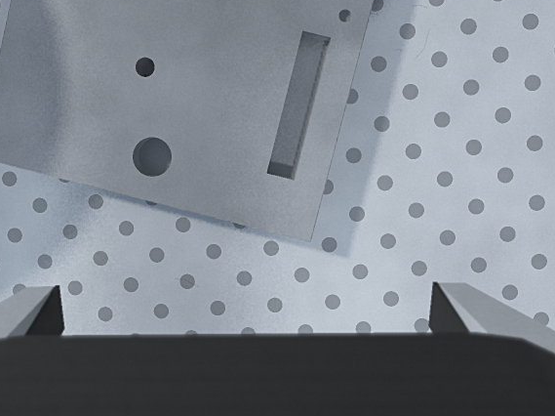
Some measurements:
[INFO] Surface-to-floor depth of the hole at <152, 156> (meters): 0.013
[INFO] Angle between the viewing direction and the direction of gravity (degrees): 6
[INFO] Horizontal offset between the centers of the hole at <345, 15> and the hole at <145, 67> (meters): 0.092
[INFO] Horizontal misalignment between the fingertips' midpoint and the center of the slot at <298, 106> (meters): 0.058
